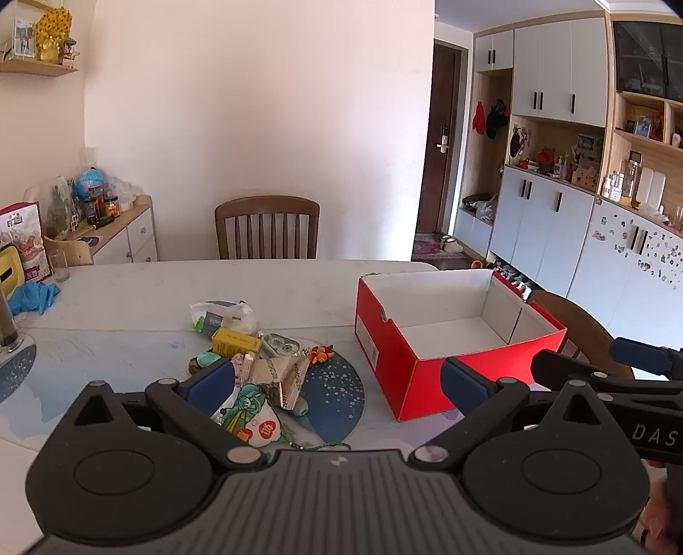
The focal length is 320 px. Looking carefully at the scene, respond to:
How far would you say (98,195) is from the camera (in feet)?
3.393

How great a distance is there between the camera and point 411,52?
1184 millimetres

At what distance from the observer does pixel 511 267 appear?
8.197 ft

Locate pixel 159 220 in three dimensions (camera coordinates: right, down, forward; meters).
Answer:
(-0.855, -0.300, 1.325)

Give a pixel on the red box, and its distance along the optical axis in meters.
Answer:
(431,379), 0.361 meters

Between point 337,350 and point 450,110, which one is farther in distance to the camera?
point 450,110

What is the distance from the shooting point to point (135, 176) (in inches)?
47.40

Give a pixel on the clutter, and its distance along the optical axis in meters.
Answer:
(255, 366), 0.411 meters

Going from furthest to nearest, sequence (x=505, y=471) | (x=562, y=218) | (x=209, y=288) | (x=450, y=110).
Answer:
(x=450, y=110) → (x=562, y=218) → (x=209, y=288) → (x=505, y=471)

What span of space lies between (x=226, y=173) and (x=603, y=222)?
217.1 centimetres

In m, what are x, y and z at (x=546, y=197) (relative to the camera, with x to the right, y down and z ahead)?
(1.550, -0.644, 1.953)

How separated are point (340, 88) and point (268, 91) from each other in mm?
317

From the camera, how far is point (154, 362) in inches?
17.59

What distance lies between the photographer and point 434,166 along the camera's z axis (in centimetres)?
313.8

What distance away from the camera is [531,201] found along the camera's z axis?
2.123m

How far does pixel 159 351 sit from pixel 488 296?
0.625 m

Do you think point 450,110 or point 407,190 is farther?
point 450,110

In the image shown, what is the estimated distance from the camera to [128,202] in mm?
1147

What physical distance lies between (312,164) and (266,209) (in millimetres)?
294
